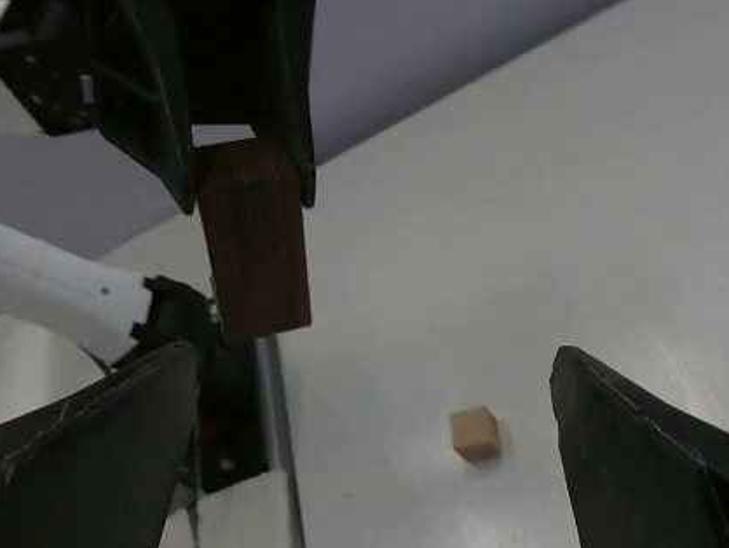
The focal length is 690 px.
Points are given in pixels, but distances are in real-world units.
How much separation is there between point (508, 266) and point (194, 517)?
14.29 inches

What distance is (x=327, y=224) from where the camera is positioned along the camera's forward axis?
76.1cm

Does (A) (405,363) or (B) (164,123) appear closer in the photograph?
(B) (164,123)

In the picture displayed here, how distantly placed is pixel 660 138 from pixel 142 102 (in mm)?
511

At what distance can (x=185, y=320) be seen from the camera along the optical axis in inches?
23.30

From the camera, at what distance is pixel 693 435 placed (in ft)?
0.30

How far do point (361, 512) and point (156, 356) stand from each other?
0.46 m

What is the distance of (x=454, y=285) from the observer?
63.0cm

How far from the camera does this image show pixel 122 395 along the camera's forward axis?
0.11 meters

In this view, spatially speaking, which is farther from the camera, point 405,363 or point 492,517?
point 405,363

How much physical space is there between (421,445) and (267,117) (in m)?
0.39

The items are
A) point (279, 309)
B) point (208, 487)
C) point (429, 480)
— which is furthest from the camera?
point (208, 487)

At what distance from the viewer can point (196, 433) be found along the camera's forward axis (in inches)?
25.96

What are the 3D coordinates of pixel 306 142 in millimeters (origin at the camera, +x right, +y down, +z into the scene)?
(-17, -40, 207)

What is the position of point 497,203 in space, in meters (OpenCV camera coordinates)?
(0.129, -0.068, 0.659)

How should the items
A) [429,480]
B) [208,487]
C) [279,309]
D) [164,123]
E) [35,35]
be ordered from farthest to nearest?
[208,487] → [429,480] → [35,35] → [279,309] → [164,123]

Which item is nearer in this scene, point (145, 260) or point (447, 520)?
point (447, 520)

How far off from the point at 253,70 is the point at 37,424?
177mm

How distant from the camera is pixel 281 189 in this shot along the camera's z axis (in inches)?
7.92

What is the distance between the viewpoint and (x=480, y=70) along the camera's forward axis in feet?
2.66

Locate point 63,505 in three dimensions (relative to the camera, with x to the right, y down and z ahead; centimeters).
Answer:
(-4.0, 3.1, 9.3)

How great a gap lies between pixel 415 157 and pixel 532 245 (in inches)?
7.72

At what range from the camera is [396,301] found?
2.141 feet
